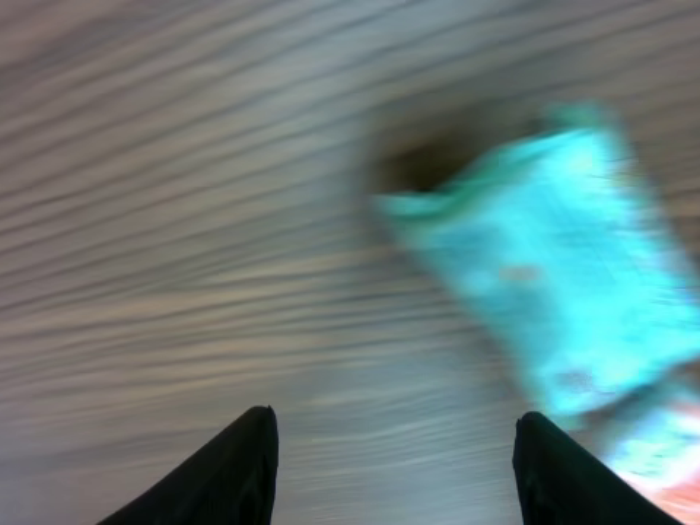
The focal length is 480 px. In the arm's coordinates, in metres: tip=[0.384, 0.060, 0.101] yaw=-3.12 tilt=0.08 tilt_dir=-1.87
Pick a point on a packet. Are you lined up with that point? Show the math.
Packet: pixel (540, 234)
Spot straight below the gripper: (395, 256)
Offset right in the image ≈ 0.050 m
Offset up in the image ≈ 0.017 m
Image right, in the arm's axes = (cos(yaw), sin(yaw)) = (cos(-3.12), sin(-3.12)) = (-1.000, -0.022)
Image up, in the arm's axes = (-sin(yaw), cos(yaw)) = (0.022, -1.000)
Move = offset right * image right + offset up * image up = 0.050 * (-1.000, -0.022) + 0.017 * (0.022, -1.000) = (-0.050, -0.018) m
Goal = tip + move = (0.384, 0.060) + (-0.050, -0.018) = (0.334, 0.042) m
Length of the move = sqrt((-0.050)^2 + (-0.018)^2) = 0.053 m
Lined up (within 0.02 m)? 0.053 >= 0.02, so no
